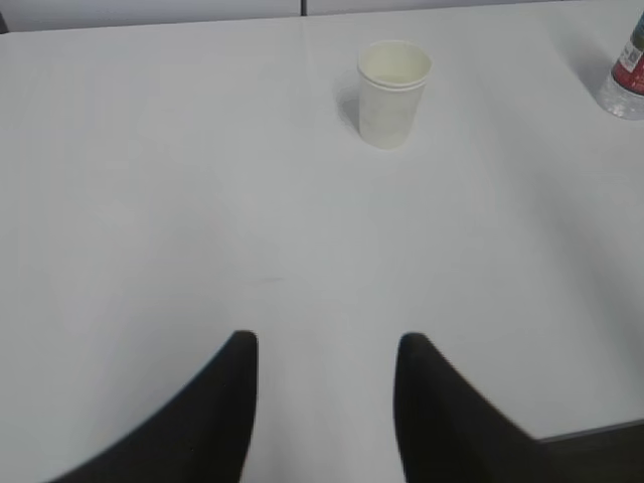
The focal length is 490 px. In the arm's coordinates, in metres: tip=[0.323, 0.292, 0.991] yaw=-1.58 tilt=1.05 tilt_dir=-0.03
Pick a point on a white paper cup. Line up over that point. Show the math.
White paper cup: pixel (392, 93)
Where the gripper would land: below the image
Error right in the image ≈ 0.062 m
Error up in the image ≈ 0.327 m
Image right, in the arm's axes = (cos(yaw), sin(yaw)) = (cos(-1.58), sin(-1.58)) = (-0.009, -1.000)
Image up, in the arm's axes = (-sin(yaw), cos(yaw)) = (1.000, -0.009)
Move = error right · image right + error up · image up = 0.062 · (-0.009, -1.000) + 0.327 · (1.000, -0.009) = (0.326, -0.065) m
Target = tip + move = (0.323, 0.292) + (0.326, -0.065) = (0.649, 0.227) m
Length of the move = √(0.326² + (-0.065)²) = 0.332 m
Lined up before moving (within 0.02 m)? 0.332 ≥ 0.02, so no
